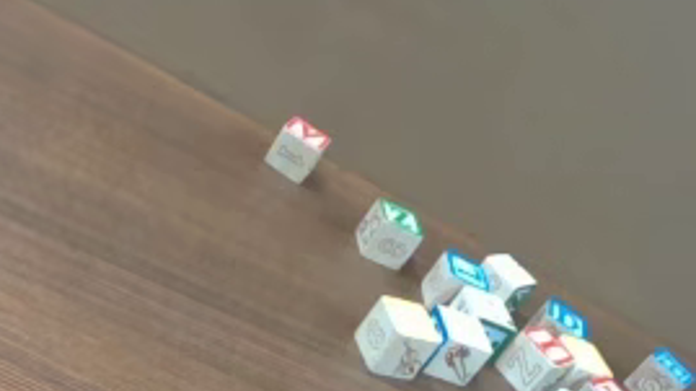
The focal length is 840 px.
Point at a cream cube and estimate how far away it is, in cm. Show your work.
Location: (459, 361)
Edge pixels: (453, 380), (465, 314)
Apparent size = √((465 − 453)² + (380 − 314)²) = 67 px
Physical size ≈ 3.7 cm
Distance = focal length × physical size / apparent size = 840 × 3.7 / 67 = 46.4 cm
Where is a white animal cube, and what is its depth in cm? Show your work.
Location: (397, 337)
Edge pixels: (370, 371), (420, 307)
Apparent size = √((420 − 370)² + (371 − 307)²) = 81 px
Physical size ≈ 4.3 cm
Distance = focal length × physical size / apparent size = 840 × 4.3 / 81 = 44.6 cm
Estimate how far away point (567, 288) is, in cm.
67.0
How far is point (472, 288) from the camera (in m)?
0.510
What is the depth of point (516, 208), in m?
0.652
